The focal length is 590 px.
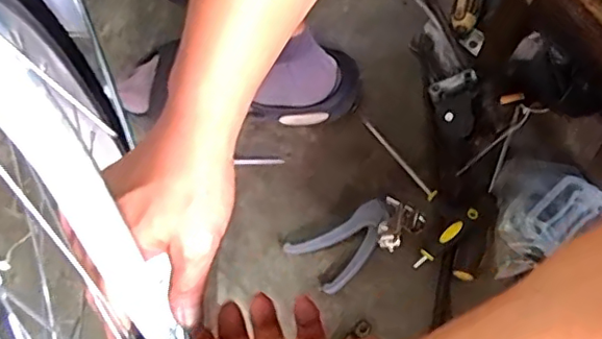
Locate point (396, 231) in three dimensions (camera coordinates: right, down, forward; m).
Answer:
(0.108, 0.069, 0.657)

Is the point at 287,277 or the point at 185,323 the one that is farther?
the point at 287,277

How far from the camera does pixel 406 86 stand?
74.9 cm

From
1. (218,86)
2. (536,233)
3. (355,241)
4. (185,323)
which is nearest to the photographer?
(218,86)

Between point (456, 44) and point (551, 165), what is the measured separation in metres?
0.193

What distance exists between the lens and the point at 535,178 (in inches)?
25.32

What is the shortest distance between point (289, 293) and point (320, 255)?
56 mm

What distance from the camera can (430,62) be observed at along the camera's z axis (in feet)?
2.385

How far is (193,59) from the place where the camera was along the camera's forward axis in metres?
0.348

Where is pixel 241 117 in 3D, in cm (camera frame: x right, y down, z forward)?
(-3.4, -3.0, 36.6)

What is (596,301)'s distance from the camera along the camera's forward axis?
24.7cm

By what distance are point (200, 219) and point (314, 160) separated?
14.72 inches

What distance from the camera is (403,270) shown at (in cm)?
66.4

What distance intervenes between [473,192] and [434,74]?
0.496 ft

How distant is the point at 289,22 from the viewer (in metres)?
0.350

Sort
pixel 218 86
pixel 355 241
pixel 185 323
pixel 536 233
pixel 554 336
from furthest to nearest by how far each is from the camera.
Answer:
1. pixel 355 241
2. pixel 536 233
3. pixel 185 323
4. pixel 218 86
5. pixel 554 336

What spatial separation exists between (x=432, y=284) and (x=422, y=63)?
0.275 meters

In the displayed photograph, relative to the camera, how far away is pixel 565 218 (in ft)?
1.986

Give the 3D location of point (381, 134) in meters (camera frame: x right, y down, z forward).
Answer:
(0.100, -0.043, 0.728)

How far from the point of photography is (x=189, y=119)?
1.167 feet

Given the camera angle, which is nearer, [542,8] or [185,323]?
[185,323]

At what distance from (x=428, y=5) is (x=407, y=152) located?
0.655 ft

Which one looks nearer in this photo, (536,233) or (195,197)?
(195,197)
